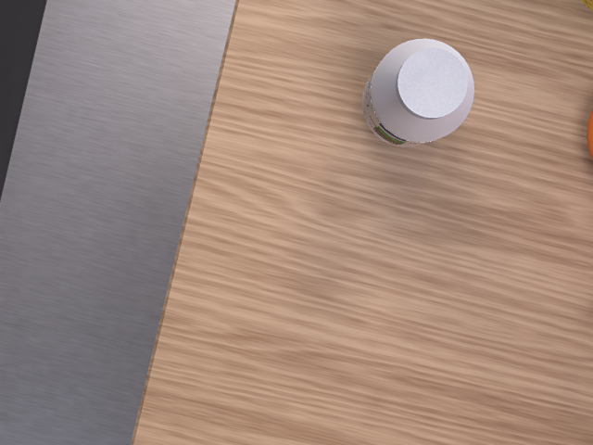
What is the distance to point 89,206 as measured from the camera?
1.211 m

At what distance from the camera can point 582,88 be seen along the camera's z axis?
607mm

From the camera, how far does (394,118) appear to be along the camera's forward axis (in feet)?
1.692

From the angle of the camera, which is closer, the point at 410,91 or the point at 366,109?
the point at 410,91

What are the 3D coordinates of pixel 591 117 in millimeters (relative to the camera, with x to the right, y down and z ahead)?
(150, -53, 577)

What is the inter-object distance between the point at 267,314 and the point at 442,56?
0.189 m

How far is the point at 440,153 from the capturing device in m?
0.608

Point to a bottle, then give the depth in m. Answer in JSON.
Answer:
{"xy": [418, 94], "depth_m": 0.488}

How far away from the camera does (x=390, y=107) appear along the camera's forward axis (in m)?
0.513

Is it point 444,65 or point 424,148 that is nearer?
point 444,65

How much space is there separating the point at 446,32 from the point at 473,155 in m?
0.067

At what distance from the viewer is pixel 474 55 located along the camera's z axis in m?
0.606

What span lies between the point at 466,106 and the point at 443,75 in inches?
1.37

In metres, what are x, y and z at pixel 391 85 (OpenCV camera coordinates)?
(0.042, -0.061, 0.508)

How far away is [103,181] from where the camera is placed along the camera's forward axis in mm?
1210

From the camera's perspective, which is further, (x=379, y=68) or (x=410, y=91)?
(x=379, y=68)

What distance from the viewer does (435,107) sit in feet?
1.602

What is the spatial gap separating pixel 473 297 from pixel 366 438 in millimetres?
95
